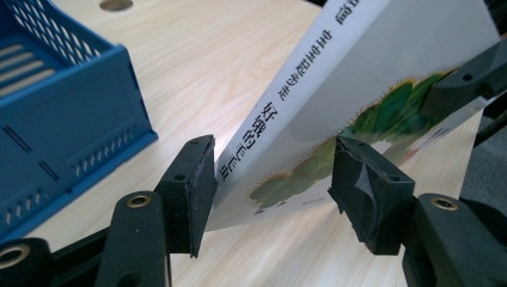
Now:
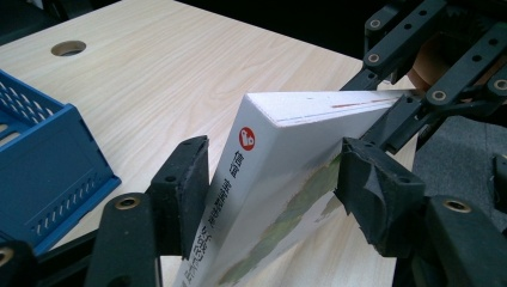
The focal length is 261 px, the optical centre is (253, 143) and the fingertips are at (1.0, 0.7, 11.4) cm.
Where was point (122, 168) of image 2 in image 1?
[160, 124]
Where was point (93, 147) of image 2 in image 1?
[137, 96]
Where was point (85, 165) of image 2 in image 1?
[127, 113]
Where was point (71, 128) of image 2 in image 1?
[118, 71]
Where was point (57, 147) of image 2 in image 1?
[104, 89]
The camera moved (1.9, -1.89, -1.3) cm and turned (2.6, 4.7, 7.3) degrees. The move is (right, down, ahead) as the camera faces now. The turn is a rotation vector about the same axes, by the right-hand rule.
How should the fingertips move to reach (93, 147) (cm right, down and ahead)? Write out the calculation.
Match in image 1: (137, 96)
Lens distortion: small
Without the rotation = (137, 96) rotated by (-2.6, -4.7, -7.3) degrees = (107, 123)
Shift in y = 123 - 147 = -24 px
Pixels from centre = 123 - 143 = -20 px
Depth = (focal length * move down - pixels from centre * move ahead) / shift = (261 * (-1.89) - (-20) * (-1.3)) / (-24) = (-493.29 - 26) / (-24) = -519.29 / (-24) = 21.6 cm
Right of the camera = (x - centre x) * depth / focal length = (93 - 253) * 21.6 / 261 = -13.2 cm
Down from the camera = (y - centre y) * depth / focal length = (147 - 143) * 21.6 / 261 = 0.3 cm
From the fingertips = (right, down, depth) - fingertips = (-13.2, 0.3, 21.6) - (1.0, 0.7, 11.4) = (-14.2, -0.4, 10.2) cm
Between the fingers? no
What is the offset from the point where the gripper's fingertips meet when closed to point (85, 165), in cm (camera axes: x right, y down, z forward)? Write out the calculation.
Match in image 1: (127, 113)
Lens distortion: small
Without the rotation = (127, 113) rotated by (-2.6, -4.7, -7.3) degrees = (98, 142)
Shift in y = 142 - 165 = -23 px
Pixels from centre = 142 - 143 = -1 px
Depth = (focal length * move down - pixels from centre * move ahead) / shift = (261 * (-1.89) - (-1) * (-1.3)) / (-23) = (-493.29 - 1.3) / (-23) = -494.59 / (-23) = 21.5 cm
Right of the camera: about -14.0 cm
Down from the camera: about 1.8 cm
From the fingertips = (right, down, depth) - fingertips = (-14.0, 1.8, 21.5) - (1.0, 0.7, 11.4) = (-15.0, 1.1, 10.1) cm
Between the fingers? no
